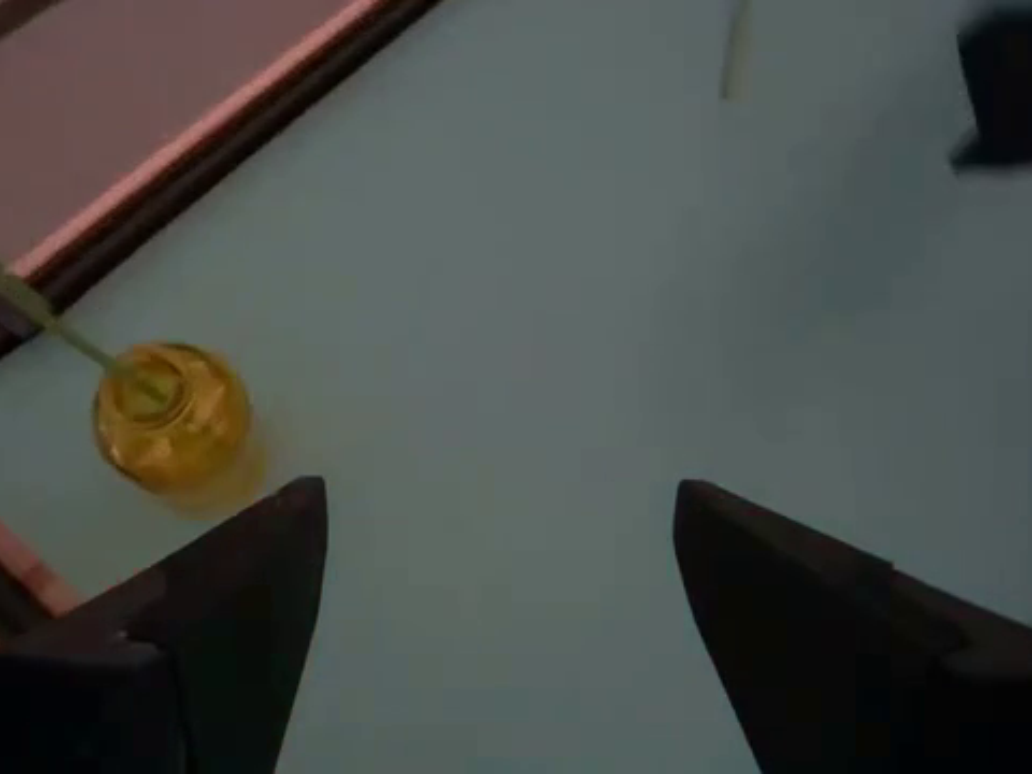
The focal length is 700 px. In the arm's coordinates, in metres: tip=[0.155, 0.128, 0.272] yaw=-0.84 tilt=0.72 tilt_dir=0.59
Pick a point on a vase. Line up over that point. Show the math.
Vase: pixel (168, 420)
Spot straight below the gripper: (406, 615)
Error right in the picture ≈ -0.104 m
Error up in the picture ≈ 0.069 m
Picture right, in the arm's axes = (cos(yaw), sin(yaw)) = (cos(-0.84), sin(-0.84)) = (0.667, -0.745)
Picture up, in the arm's axes = (-sin(yaw), cos(yaw)) = (0.745, 0.667)
Move = error right × picture right + error up × picture up = -0.104 × (0.667, -0.745) + 0.069 × (0.745, 0.667) = (-0.018, 0.124) m
Goal = tip + move = (0.155, 0.128) + (-0.018, 0.124) = (0.137, 0.252) m
Length of the move = √((-0.018)² + 0.124²) = 0.125 m
Lined up to begin with (within 0.02 m)? 0.125 ≥ 0.02, so no
